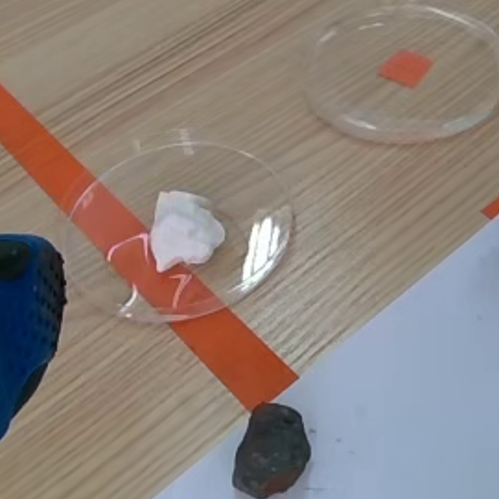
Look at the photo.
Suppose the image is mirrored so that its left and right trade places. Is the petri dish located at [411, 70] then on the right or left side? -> left
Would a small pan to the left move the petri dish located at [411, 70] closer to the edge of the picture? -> yes
